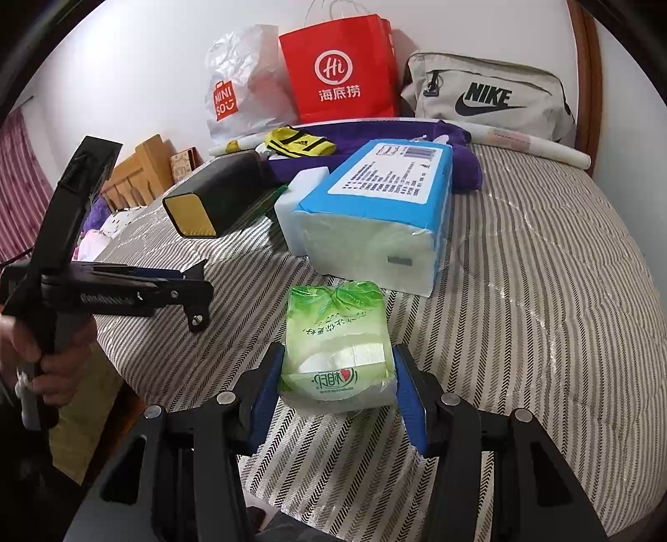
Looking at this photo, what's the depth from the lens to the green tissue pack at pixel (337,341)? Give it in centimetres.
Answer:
The green tissue pack at pixel (337,341) sits about 11.4 centimetres away.
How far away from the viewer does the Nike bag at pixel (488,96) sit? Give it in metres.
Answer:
Roughly 0.315 metres from the viewpoint.
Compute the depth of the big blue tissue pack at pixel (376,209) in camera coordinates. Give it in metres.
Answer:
I'd say 0.142 metres.
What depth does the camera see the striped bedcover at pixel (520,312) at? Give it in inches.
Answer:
Depth: 5.7 inches.
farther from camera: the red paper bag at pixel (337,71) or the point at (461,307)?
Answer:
It's the red paper bag at pixel (337,71).
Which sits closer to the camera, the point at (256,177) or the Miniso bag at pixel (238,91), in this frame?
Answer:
The point at (256,177) is closer to the camera.
